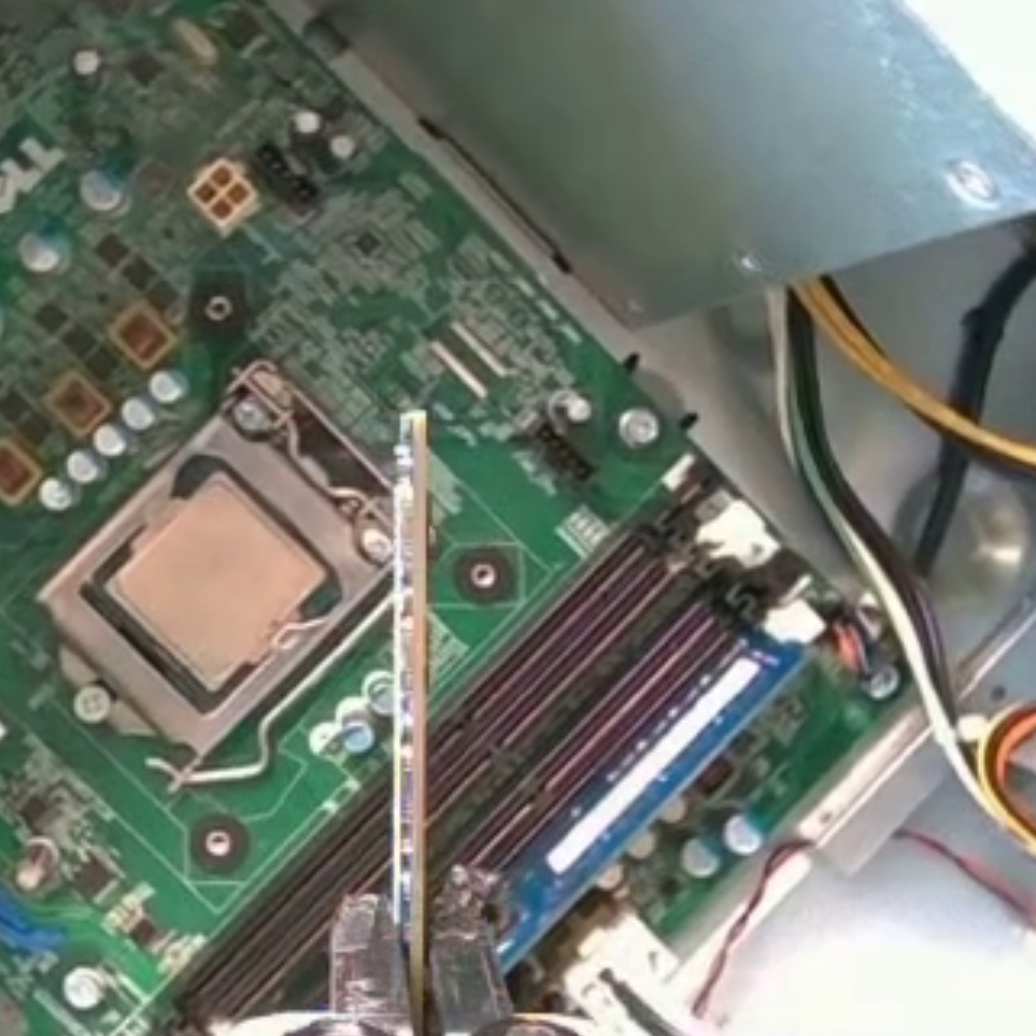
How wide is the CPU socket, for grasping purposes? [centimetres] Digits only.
6.6
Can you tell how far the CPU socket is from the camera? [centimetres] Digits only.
25.0
